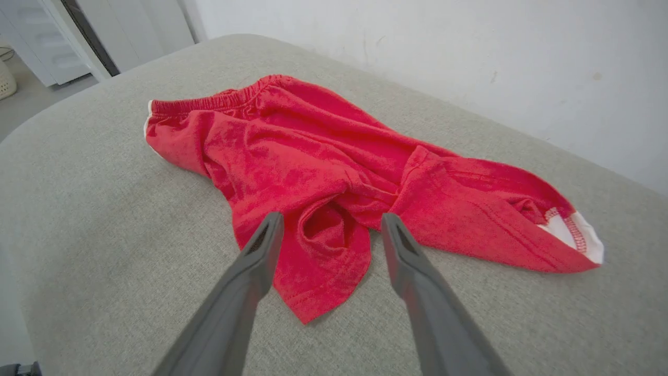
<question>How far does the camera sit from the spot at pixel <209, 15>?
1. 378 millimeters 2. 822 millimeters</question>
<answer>2.</answer>
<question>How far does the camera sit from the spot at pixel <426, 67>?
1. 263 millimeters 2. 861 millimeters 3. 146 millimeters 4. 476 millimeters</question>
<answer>4.</answer>
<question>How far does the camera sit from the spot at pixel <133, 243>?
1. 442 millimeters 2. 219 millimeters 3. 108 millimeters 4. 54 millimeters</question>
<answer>2.</answer>
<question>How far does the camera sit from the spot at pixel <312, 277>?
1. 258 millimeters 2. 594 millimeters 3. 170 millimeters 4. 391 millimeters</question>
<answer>3.</answer>
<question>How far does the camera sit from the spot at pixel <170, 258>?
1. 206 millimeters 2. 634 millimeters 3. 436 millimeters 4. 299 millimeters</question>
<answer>1.</answer>
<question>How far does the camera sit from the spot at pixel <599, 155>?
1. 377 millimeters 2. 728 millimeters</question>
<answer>1.</answer>
